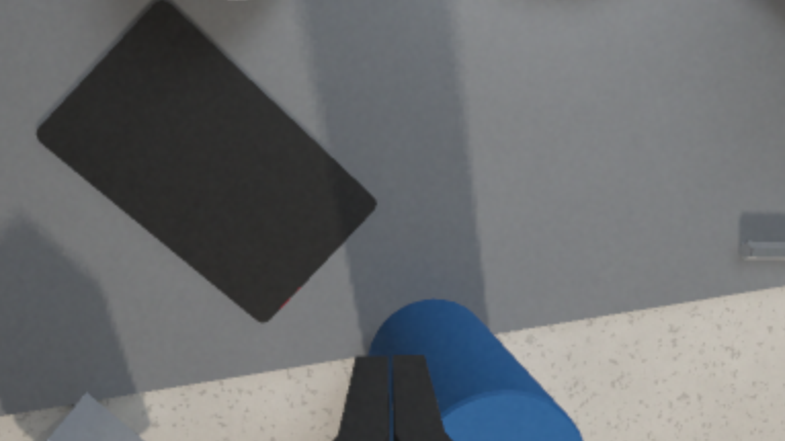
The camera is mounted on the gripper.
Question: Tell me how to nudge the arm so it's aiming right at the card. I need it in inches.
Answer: left 2.1, then up 0.7

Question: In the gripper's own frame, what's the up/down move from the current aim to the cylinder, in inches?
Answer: down 0.6

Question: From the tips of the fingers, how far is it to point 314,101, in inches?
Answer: 3.7

